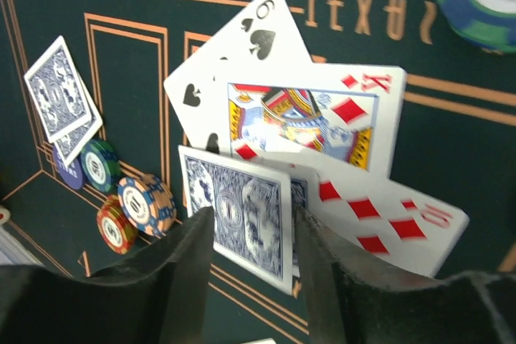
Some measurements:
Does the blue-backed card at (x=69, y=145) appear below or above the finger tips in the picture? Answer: above
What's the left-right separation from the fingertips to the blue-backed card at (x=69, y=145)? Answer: 0.158 meters to the left
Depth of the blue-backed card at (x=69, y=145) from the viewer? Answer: 0.266 meters
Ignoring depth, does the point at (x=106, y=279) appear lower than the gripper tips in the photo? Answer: yes
